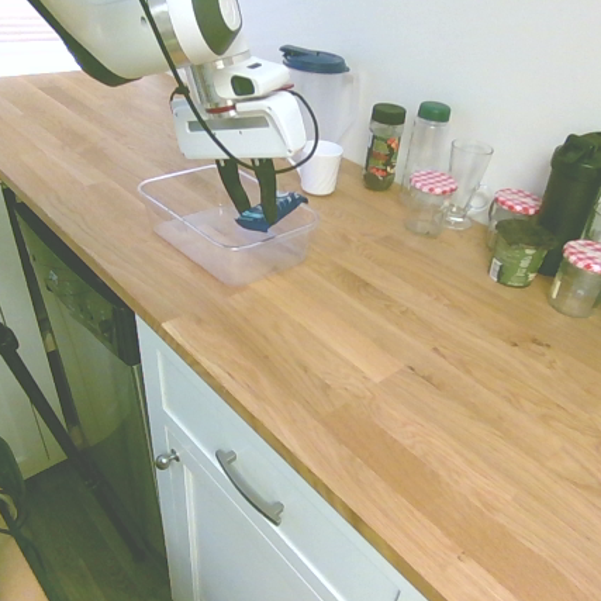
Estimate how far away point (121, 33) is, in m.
0.56
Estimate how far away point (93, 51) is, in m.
0.57
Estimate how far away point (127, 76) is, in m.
0.60
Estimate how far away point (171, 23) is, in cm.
55.0
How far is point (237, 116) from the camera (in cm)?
70.4
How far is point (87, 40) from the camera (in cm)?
55.7
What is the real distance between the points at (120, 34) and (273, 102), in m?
0.18
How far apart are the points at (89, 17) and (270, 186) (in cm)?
29.2
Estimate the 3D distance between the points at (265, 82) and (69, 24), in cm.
21.3
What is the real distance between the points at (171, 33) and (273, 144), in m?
0.18
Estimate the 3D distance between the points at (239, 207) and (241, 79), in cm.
19.4
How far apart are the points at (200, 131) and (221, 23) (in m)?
0.20
